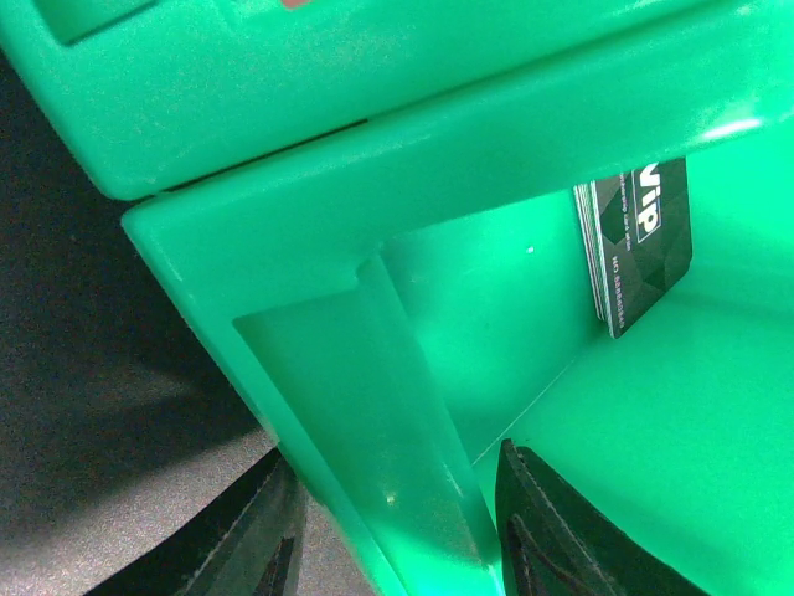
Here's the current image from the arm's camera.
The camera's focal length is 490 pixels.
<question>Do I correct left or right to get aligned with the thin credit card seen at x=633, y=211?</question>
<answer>Right</answer>
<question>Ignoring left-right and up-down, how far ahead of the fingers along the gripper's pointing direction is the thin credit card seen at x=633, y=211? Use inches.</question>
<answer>Around 3.3 in</answer>
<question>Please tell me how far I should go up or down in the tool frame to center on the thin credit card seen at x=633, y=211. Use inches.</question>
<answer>1.2 in up</answer>
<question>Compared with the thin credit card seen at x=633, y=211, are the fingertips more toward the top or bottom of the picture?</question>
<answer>Bottom</answer>
